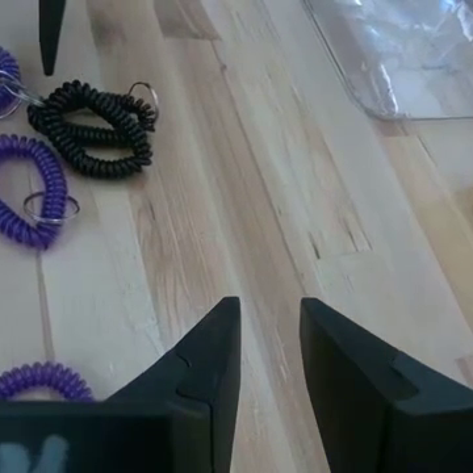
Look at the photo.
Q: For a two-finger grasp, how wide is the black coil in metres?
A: around 0.041 metres
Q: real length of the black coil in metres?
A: around 0.060 metres
